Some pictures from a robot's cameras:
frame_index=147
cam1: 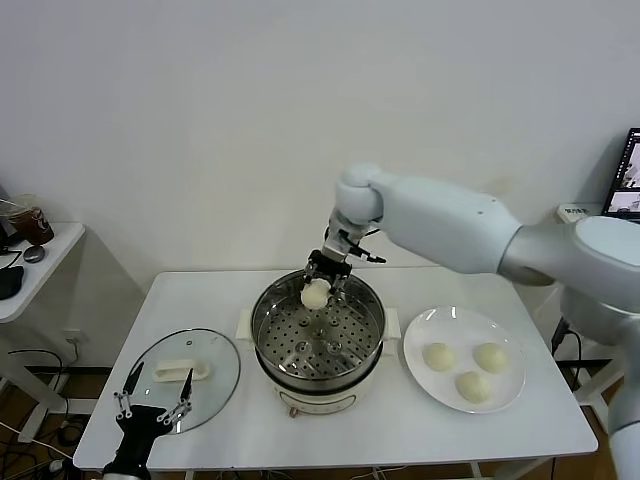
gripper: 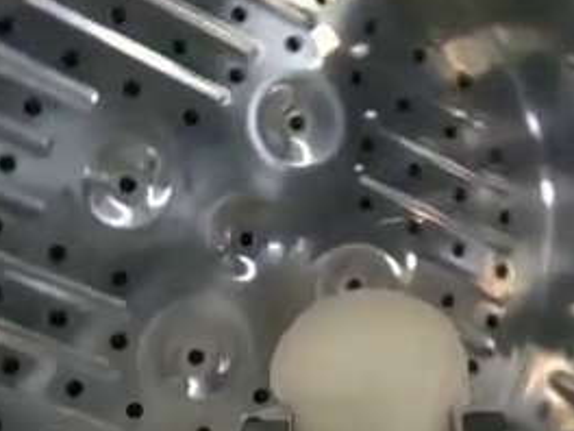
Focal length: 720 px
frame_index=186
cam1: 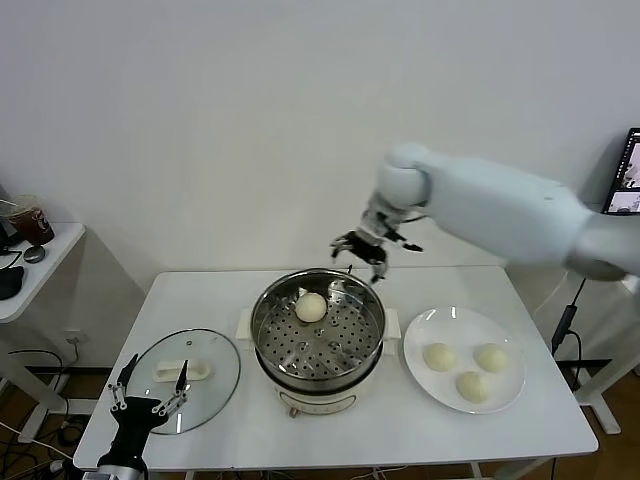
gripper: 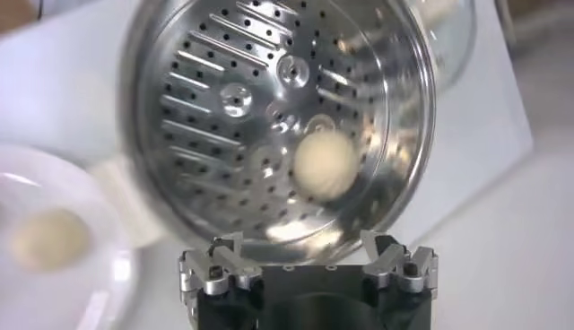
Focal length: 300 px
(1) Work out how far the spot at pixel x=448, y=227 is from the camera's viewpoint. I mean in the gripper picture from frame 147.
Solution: Roughly 30.0 centimetres from the viewpoint.
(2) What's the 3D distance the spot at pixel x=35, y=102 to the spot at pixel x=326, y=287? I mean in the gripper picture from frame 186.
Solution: That's roughly 45.1 centimetres.
